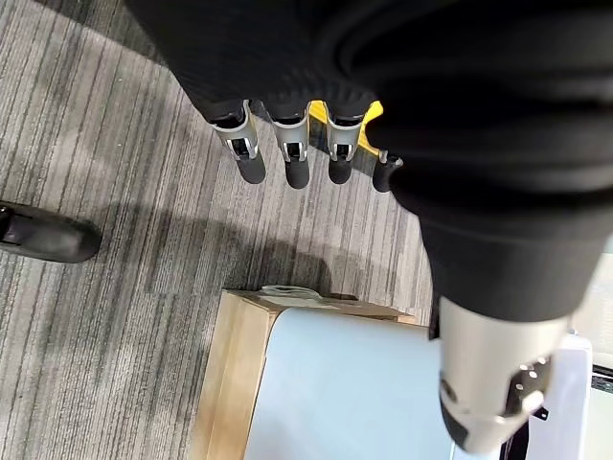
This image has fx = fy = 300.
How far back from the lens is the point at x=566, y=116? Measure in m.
Somewhere near 0.038 m.

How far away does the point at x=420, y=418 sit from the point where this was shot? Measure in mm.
Maybe 207 mm.

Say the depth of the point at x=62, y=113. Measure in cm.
42.1 cm from the camera.

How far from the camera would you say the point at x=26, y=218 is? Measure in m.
I'd say 0.376 m.

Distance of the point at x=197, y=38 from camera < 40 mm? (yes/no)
no

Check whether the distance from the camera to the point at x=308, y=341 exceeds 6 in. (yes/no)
yes

